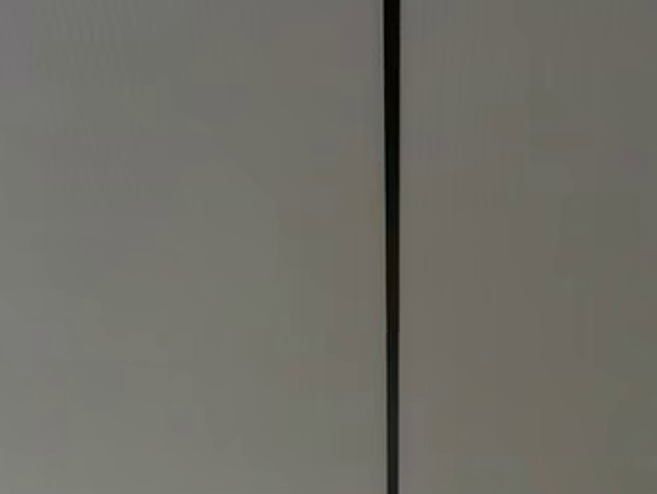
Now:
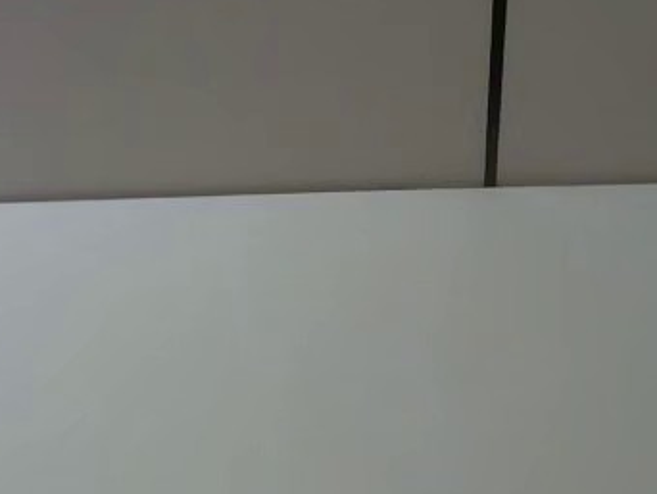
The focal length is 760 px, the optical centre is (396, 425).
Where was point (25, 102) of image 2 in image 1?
out of view
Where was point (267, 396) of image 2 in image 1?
out of view
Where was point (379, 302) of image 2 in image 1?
out of view
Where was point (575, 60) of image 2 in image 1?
out of view
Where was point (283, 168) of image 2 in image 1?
out of view
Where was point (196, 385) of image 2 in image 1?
out of view
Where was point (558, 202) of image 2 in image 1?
out of view
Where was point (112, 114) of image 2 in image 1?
out of view
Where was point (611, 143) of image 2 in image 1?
out of view
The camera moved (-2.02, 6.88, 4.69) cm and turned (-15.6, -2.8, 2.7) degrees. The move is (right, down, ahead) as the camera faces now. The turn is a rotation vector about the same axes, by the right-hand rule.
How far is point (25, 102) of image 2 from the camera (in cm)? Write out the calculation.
In image 1: out of view, so can't triangulate
Depth ≈ 26.1 cm
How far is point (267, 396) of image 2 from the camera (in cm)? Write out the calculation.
In image 1: out of view, so can't triangulate
Depth ≈ 23.9 cm
